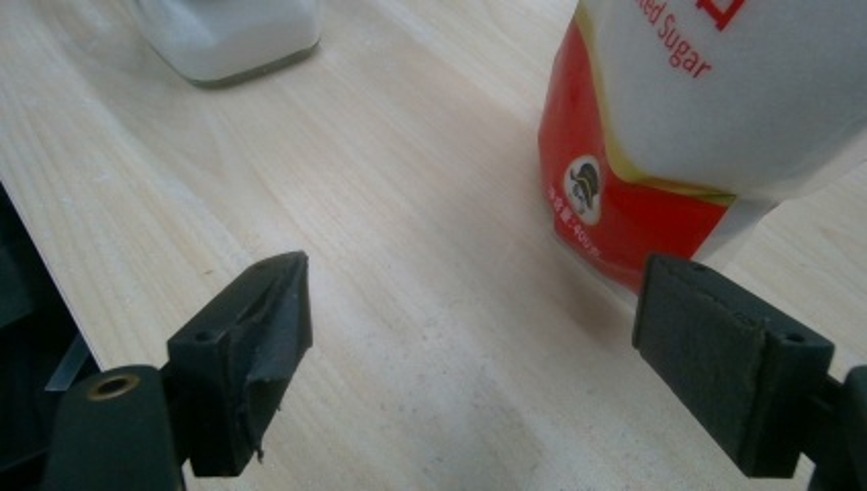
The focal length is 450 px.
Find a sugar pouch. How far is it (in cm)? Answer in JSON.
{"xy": [706, 131], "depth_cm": 10.0}
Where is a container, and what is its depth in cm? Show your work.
Location: (230, 39)
Edges: (150, 41), (317, 41)
Apparent size = 317 - 150 = 167 px
Real size ≈ 7.3 cm
Distance = focal length · real size / apparent size = 450 · 7.3 / 167 = 19.7 cm
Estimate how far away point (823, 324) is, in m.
0.173
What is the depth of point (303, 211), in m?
0.171
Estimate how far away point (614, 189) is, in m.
0.128
